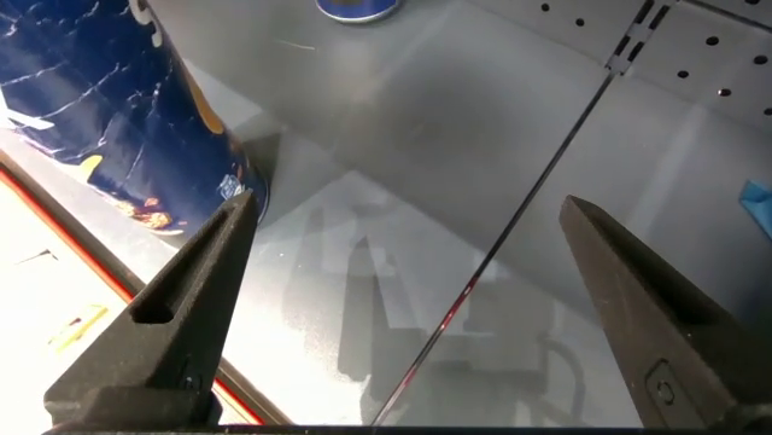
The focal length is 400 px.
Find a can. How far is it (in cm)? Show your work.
Location: (103, 102)
Edges: (53, 160), (186, 70)
Size in the image = sqrt((186 - 53)^2 + (160 - 70)^2) = 161 px
Physical size: about 5.5 cm
Distance = focal length * physical size / size in the image = 400 * 5.5 / 161 = 13.7 cm
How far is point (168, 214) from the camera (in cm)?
18.2
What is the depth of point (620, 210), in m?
0.241
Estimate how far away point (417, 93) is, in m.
0.283
